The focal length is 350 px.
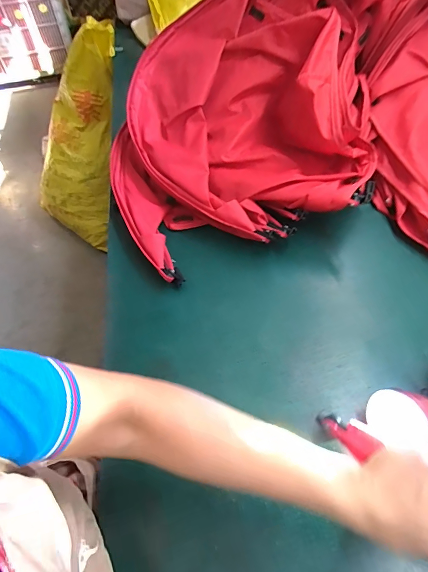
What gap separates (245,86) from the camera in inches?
27.95

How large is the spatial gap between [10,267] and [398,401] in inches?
69.10

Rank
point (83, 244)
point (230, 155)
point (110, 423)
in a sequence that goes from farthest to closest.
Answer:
1. point (83, 244)
2. point (230, 155)
3. point (110, 423)

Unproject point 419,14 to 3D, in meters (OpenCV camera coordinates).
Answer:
(0.373, -0.492, 0.643)

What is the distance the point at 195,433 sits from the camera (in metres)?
0.322

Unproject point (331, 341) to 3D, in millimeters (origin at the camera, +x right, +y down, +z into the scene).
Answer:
(173, 82, 521)

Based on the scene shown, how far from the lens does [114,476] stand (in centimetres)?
44.8

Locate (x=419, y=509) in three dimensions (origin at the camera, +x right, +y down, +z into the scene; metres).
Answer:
(0.168, 0.182, 0.289)

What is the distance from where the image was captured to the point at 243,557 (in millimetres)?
375

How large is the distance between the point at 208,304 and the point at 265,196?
0.700 feet

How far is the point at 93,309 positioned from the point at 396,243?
128.1cm

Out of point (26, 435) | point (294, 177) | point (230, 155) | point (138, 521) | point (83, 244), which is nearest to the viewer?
point (26, 435)

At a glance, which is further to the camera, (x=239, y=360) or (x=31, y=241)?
(x=31, y=241)

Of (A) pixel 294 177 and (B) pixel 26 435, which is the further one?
(A) pixel 294 177

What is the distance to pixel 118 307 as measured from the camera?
0.581m

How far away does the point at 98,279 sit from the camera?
1510mm

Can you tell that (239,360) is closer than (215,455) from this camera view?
No

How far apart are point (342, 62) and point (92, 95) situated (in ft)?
3.261

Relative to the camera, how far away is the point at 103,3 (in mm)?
1394

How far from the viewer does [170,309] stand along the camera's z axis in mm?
580

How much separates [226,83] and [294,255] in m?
0.373

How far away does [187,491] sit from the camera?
0.426 meters

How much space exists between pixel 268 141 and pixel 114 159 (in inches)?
12.71
